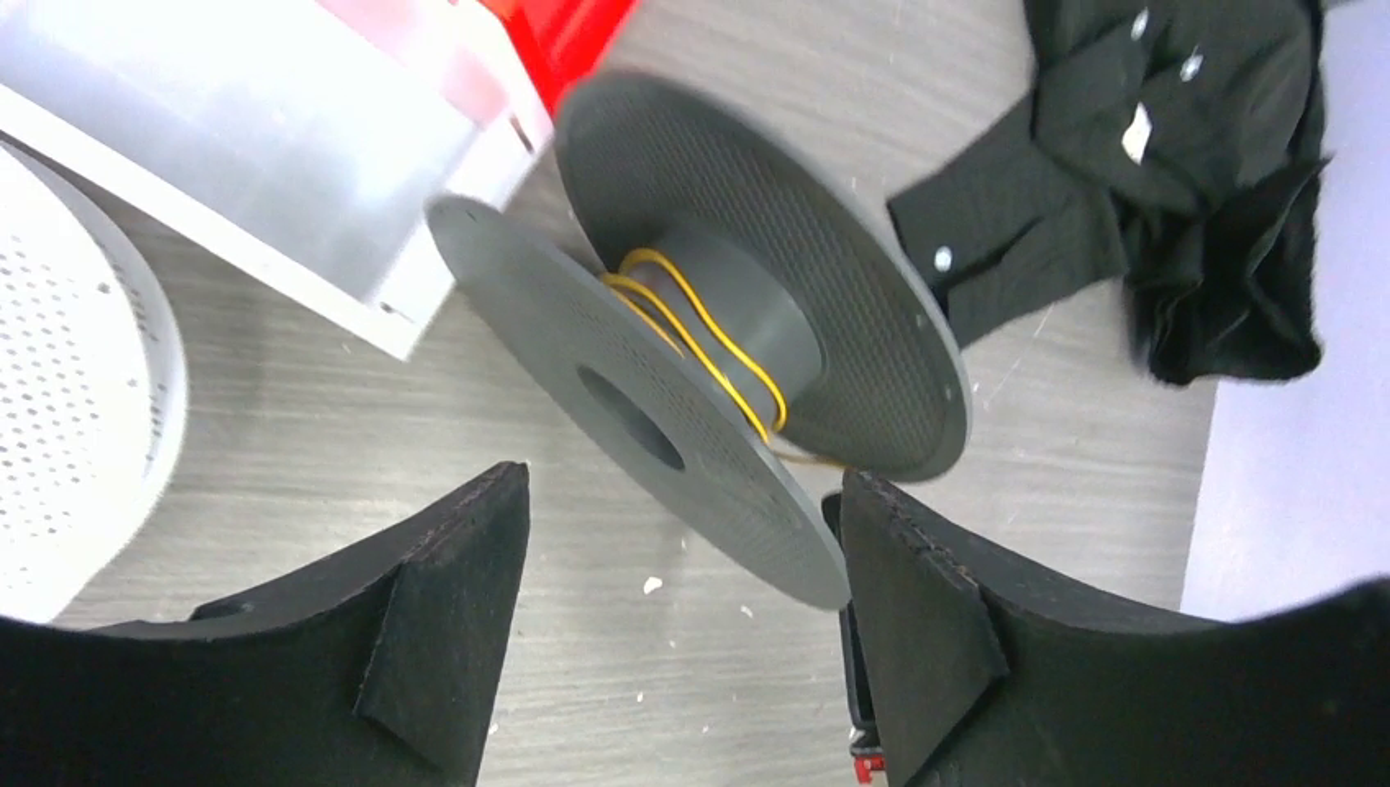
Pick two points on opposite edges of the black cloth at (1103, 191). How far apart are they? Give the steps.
Actual size ≈ 26.1 cm
Edges: (905, 191), (1317, 191)
Apparent size = 1317 - 905 = 412 px
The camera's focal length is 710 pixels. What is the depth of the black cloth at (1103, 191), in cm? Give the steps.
Distance = focal length * actual size / apparent size = 710 * 26.1 / 412 = 45.0 cm
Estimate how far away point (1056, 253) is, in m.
0.499
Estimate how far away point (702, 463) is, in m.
0.226
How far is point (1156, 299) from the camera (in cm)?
51.8
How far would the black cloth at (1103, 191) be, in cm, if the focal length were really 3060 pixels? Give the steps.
Distance = focal length * actual size / apparent size = 3060 * 26.1 / 412 = 193.8 cm
